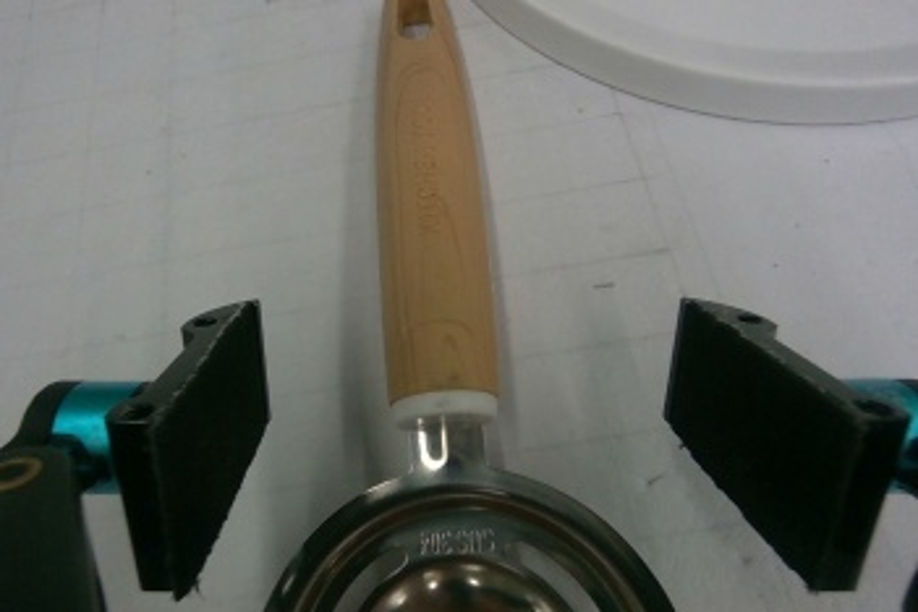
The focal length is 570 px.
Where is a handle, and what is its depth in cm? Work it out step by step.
Location: (438, 283)
Opposite edges: (380, 211), (482, 205)
Span in pixels = √((482 - 380)² + (211 - 205)²) = 102 px
Real span ≈ 2.1 cm
Distance = focal length × real span / span in pixels = 570 × 2.1 / 102 = 11.7 cm
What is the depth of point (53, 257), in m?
0.144
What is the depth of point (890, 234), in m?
0.124
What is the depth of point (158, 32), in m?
0.171
